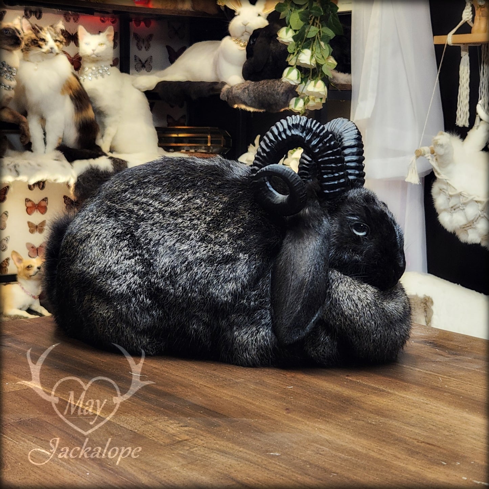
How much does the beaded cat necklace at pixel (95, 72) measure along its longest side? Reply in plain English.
I'd guess 0.09 m.

